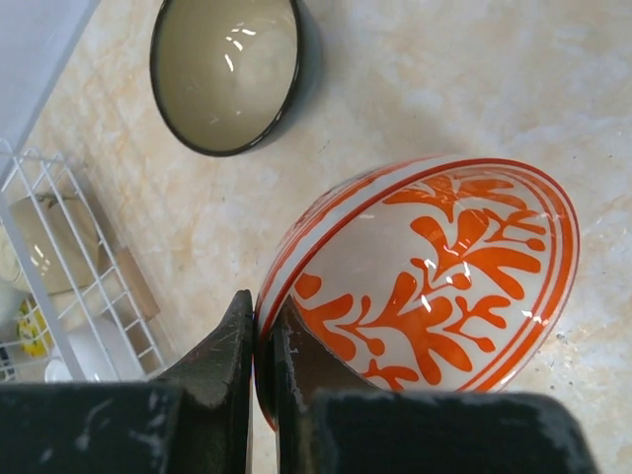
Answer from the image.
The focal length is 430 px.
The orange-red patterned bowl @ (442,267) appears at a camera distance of 17.6 cm.
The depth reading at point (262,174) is 34.2 cm.
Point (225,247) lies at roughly 37.1 cm from the camera.
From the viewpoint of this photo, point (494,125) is 26.0 cm away.
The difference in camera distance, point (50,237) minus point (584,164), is 12.4 cm.
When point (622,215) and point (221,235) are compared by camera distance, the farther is point (221,235).
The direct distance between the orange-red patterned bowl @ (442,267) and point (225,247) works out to 23.5 cm.
